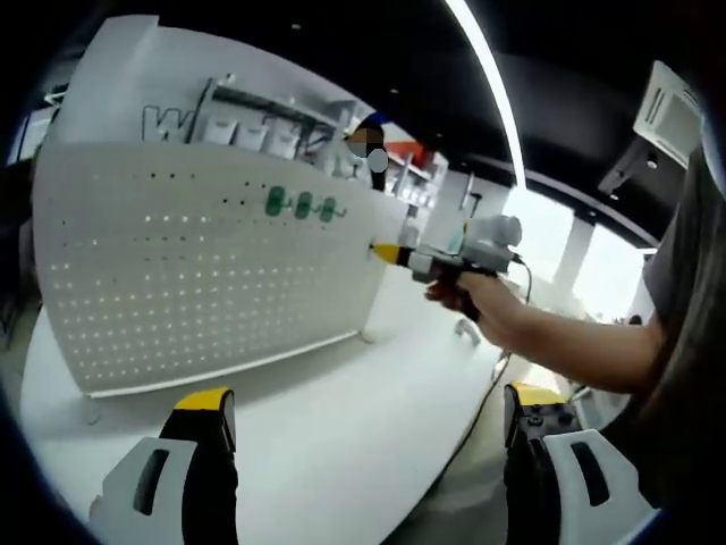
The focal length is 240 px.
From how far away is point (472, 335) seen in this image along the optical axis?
81.2cm

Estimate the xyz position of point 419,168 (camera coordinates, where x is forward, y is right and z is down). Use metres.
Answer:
(4.307, 1.030, -2.135)

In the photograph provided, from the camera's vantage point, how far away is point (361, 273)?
551mm

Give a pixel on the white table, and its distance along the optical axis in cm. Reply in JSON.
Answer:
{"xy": [329, 420], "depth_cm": 36.4}

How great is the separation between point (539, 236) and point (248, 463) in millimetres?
5810

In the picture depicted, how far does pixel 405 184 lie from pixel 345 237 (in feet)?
12.877

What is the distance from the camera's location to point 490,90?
6.417ft

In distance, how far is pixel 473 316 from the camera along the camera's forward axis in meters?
0.301

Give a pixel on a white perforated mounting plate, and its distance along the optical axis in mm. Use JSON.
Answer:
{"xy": [170, 273], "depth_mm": 238}

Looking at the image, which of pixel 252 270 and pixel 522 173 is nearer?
pixel 252 270

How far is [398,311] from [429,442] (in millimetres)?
544

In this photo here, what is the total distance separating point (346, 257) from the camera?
48.9 centimetres

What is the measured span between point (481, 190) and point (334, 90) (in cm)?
408.9

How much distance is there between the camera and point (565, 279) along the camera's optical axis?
12.879 ft

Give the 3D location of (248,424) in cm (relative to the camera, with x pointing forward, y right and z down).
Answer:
(29.7, -18.5, 23.0)

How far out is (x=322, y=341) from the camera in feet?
1.828

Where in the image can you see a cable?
(478, 416)

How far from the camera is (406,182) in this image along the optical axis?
3.997 metres

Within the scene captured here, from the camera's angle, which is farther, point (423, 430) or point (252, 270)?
point (423, 430)

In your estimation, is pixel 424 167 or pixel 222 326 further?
pixel 424 167
